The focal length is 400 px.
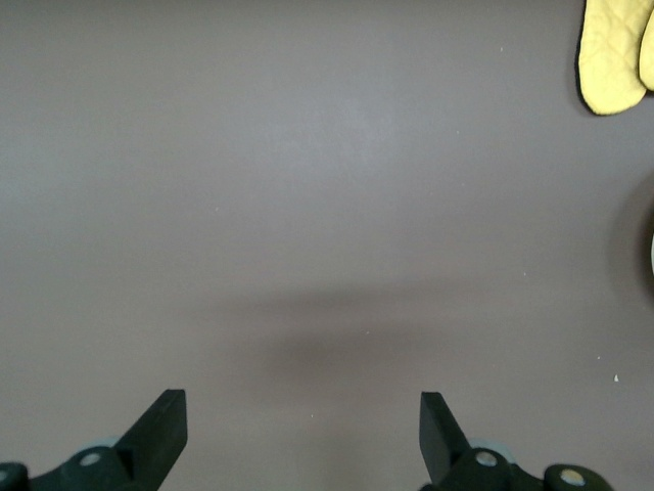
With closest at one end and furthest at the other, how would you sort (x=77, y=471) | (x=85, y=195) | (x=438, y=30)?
(x=77, y=471)
(x=438, y=30)
(x=85, y=195)

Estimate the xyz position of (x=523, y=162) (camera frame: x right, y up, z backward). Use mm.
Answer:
(283, 128, -575)

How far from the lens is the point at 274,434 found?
63.4cm

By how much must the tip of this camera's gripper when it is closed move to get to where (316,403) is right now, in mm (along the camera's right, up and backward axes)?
(-12, -181, -461)

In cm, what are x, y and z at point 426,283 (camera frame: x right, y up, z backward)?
(14.6, -5.1, -60.0)

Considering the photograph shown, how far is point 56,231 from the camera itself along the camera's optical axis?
1.974ft

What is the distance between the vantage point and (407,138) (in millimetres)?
574

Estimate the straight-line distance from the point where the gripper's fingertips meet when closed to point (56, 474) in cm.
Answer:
8.6

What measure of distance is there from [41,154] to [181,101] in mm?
228

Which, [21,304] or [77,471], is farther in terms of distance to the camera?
[21,304]

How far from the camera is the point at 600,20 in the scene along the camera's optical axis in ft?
1.796

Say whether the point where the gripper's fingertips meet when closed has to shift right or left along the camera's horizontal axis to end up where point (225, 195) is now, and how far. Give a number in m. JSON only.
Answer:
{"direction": "left", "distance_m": 0.146}

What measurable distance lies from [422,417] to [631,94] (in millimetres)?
634

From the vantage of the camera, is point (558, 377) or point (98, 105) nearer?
point (98, 105)

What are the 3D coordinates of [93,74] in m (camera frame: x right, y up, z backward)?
(-0.345, 0.256, -0.571)

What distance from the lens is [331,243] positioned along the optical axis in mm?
594

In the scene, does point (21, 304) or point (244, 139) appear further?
point (21, 304)

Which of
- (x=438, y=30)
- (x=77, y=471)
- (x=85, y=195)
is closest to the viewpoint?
(x=77, y=471)

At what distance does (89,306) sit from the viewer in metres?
0.615

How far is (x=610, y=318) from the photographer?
23.69 inches

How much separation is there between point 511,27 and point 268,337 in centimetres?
57.1

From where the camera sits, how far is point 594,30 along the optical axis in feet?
1.801

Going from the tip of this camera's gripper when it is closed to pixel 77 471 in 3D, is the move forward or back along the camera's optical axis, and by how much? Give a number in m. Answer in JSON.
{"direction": "back", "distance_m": 0.065}

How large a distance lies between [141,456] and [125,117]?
58.3 centimetres

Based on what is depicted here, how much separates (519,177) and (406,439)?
1.450 ft

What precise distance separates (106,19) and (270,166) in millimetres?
310

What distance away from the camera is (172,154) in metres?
0.584
